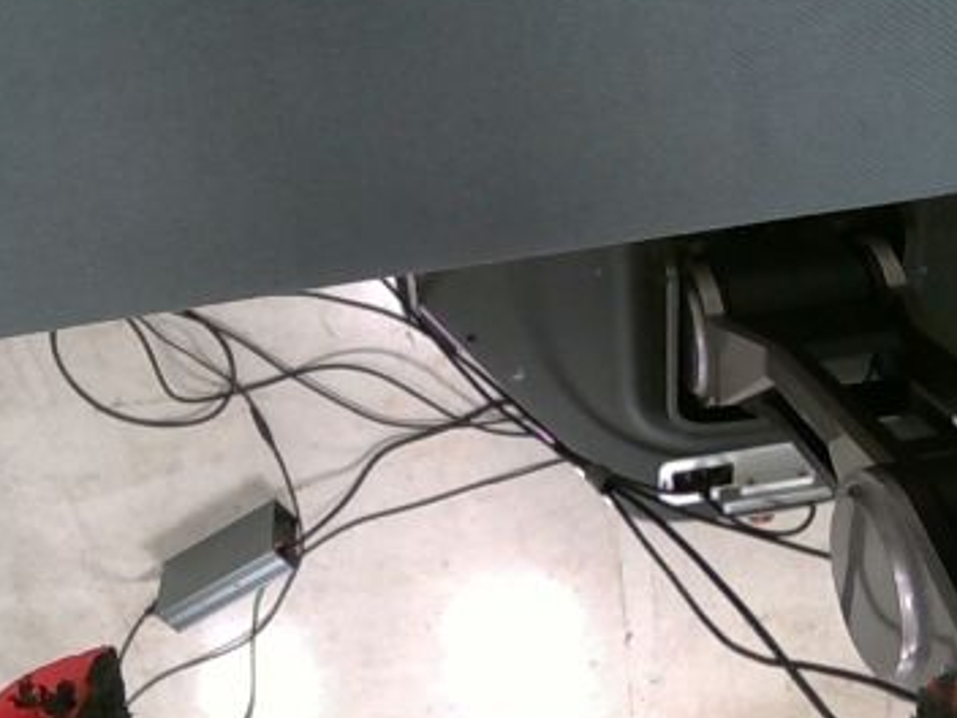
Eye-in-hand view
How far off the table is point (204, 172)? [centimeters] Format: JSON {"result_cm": 0.0}
